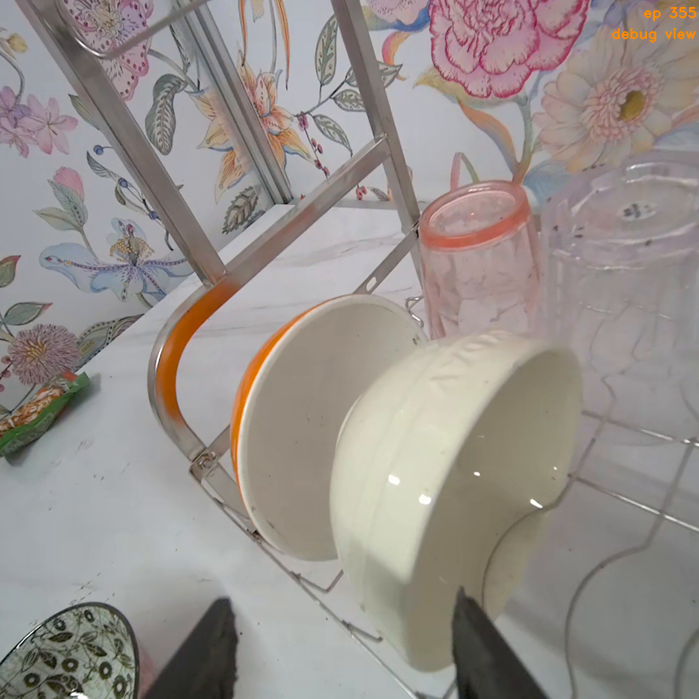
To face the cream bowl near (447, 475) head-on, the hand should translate 30 mm to the right and 13 mm up.
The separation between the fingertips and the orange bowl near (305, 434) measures 98 mm.
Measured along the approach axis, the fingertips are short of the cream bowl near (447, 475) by 29 mm.
